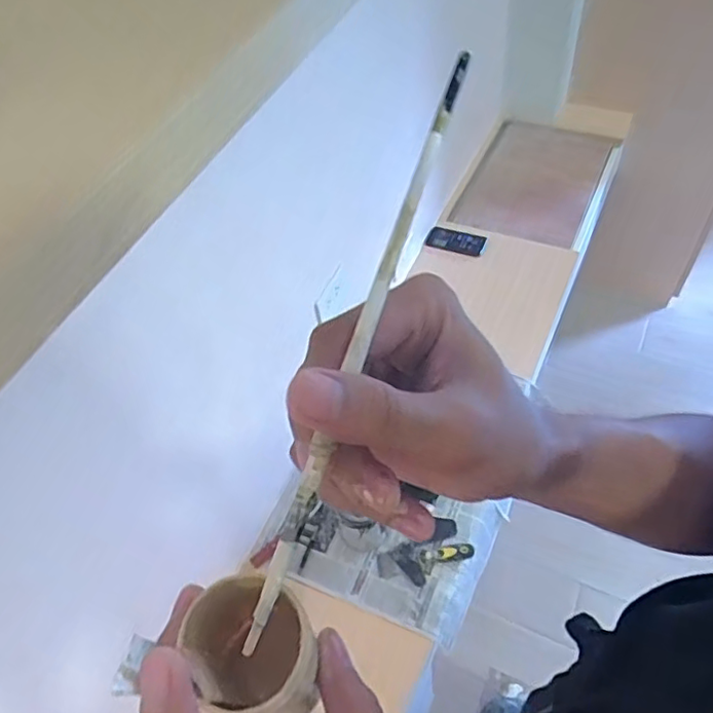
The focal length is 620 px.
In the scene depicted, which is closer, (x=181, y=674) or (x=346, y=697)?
(x=181, y=674)

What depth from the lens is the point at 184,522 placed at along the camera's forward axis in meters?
1.04

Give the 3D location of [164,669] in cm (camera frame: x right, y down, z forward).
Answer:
(-4.5, 7.3, 14.3)

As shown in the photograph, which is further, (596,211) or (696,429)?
(596,211)

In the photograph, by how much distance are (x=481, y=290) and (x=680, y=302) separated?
90.9cm

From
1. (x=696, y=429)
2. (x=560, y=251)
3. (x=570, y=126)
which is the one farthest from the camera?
(x=570, y=126)

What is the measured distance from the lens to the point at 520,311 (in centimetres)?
205.4

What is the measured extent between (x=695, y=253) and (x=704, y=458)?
89.14 inches

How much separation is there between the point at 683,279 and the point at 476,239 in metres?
1.14

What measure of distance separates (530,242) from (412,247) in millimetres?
324

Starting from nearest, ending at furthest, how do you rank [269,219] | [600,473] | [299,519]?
[299,519], [600,473], [269,219]

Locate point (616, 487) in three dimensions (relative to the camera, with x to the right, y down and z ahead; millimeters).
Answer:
(127, 64, 300)

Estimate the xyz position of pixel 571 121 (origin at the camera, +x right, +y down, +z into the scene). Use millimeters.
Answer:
(678, -739, 1942)

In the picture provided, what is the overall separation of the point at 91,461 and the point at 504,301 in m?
1.44

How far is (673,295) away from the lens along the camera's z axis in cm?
237.6

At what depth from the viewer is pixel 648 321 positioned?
2.37 m

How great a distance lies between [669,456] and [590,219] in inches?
66.26

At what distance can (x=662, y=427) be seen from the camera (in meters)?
0.36

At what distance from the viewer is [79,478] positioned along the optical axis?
0.98m

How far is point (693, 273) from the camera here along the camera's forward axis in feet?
7.72

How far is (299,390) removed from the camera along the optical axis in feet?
0.56

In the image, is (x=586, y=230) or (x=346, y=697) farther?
(x=586, y=230)

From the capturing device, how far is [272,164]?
1.35 metres
